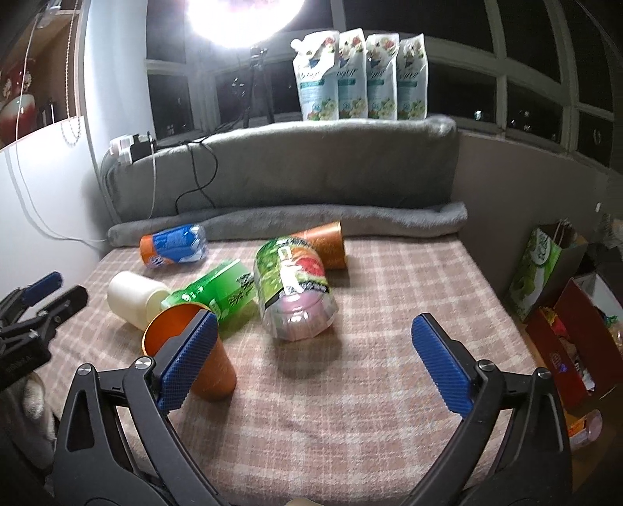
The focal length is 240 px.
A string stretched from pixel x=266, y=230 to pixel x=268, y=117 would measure 0.25 m.
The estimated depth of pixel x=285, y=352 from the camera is 0.24 m.
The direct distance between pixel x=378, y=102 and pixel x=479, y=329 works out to 0.48 m.
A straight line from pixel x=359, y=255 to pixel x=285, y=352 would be 0.20 m long.
